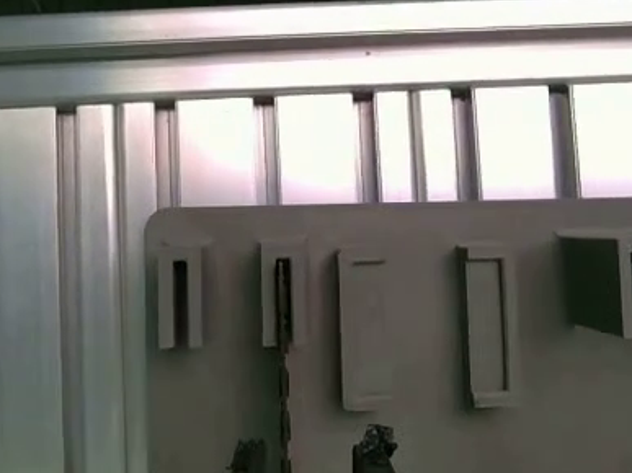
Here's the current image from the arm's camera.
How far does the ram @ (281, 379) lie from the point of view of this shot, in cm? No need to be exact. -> 24 cm
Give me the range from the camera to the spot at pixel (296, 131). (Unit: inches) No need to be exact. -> 10 in
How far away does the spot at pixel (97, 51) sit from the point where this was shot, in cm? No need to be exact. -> 25 cm
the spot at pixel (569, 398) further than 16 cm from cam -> yes
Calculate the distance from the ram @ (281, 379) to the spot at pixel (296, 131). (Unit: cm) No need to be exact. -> 10 cm
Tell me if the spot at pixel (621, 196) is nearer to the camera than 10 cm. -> no
